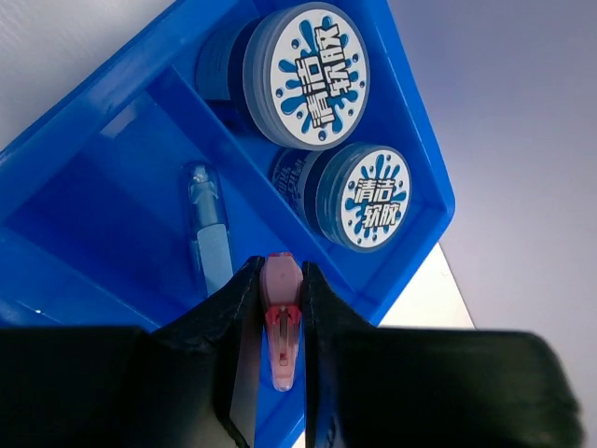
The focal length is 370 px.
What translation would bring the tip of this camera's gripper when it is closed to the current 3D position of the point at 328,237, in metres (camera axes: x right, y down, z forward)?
(0.024, -0.011, 0.070)

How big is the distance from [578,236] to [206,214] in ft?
0.891

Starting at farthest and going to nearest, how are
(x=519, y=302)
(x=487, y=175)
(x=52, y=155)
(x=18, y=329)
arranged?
(x=519, y=302) → (x=487, y=175) → (x=52, y=155) → (x=18, y=329)

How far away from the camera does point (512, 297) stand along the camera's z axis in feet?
1.336

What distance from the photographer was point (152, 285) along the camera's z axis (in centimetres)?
21.7

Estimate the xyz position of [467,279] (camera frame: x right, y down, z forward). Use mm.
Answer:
(205, 63, 441)

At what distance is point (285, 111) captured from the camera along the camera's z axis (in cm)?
16.2

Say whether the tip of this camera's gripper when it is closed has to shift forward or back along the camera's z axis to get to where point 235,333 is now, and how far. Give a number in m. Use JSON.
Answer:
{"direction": "back", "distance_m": 0.073}

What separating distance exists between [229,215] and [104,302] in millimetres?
88

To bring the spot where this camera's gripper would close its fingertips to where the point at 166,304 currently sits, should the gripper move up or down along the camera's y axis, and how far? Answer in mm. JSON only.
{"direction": "down", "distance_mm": 31}

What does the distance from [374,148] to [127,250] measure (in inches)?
5.86

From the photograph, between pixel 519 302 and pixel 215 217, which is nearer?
pixel 215 217

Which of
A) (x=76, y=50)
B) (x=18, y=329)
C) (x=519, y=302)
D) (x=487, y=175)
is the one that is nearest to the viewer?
(x=18, y=329)

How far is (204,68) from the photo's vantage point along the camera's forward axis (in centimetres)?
19.3

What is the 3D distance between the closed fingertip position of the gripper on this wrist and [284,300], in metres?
0.033

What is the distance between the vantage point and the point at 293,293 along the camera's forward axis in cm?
11.8

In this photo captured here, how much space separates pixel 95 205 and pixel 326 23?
0.472ft

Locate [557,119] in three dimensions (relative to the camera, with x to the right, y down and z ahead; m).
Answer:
(0.154, -0.064, 0.215)

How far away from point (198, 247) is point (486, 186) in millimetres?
232

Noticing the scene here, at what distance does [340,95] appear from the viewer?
0.178 meters

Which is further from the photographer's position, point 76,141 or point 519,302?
point 519,302

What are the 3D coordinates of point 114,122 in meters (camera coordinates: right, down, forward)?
(-0.092, -0.052, 0.182)

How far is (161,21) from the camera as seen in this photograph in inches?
4.46

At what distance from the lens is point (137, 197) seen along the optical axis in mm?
198

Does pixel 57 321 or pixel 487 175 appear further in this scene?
pixel 487 175

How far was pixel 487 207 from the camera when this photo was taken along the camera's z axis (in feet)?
1.038

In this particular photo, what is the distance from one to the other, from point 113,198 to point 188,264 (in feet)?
0.199
